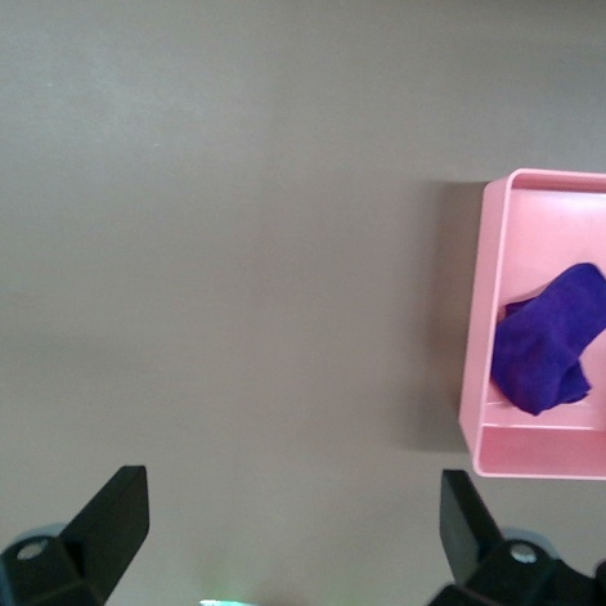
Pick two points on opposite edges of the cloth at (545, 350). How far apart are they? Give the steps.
Physical size ≈ 18.4 cm
Opposite edges: (523, 411), (577, 264)
Apparent size = √((577 − 523)² + (411 − 264)²) = 157 px
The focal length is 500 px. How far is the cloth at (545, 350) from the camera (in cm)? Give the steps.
Distance from the camera = focal length × physical size ÷ apparent size = 500 × 18.4 ÷ 157 = 58.6 cm
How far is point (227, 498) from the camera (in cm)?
64.4
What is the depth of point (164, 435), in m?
0.625
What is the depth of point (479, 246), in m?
0.572
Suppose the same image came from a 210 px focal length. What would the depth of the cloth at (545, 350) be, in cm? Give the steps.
Distance from the camera = focal length × physical size ÷ apparent size = 210 × 18.4 ÷ 157 = 24.6 cm
